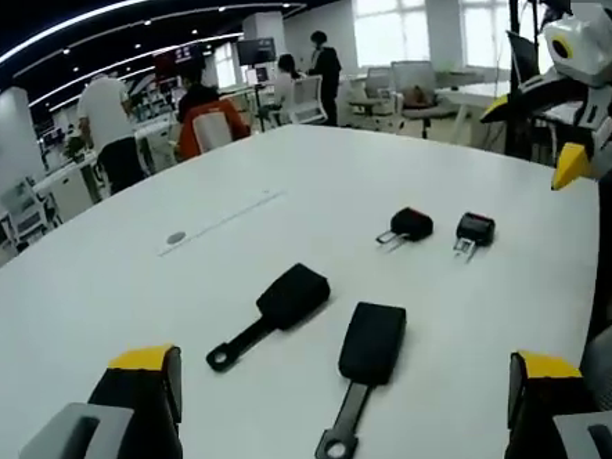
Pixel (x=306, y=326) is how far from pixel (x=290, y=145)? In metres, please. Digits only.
0.737
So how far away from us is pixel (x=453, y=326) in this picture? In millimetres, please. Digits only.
260
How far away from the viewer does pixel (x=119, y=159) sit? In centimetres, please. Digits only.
210.2
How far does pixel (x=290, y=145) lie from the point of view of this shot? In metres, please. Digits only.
0.934
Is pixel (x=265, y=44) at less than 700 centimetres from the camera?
Yep.
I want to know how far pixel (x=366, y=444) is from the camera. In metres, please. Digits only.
0.182
